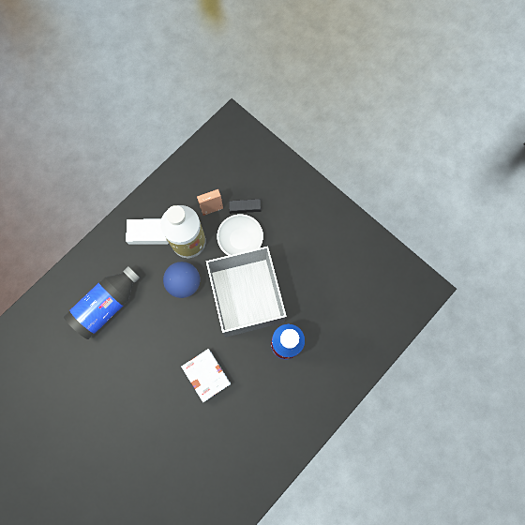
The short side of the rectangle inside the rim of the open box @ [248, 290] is 4 inches.
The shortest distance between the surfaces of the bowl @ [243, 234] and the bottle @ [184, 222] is 1 inch.
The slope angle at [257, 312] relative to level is 0°.
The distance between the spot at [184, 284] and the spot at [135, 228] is 6 inches.
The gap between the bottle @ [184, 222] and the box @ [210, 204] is 1 inch.
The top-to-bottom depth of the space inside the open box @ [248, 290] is 3 inches.
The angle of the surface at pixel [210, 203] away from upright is 1°.
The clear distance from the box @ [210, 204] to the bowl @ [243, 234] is 1 inch.
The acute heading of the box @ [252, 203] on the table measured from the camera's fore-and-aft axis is 84°.
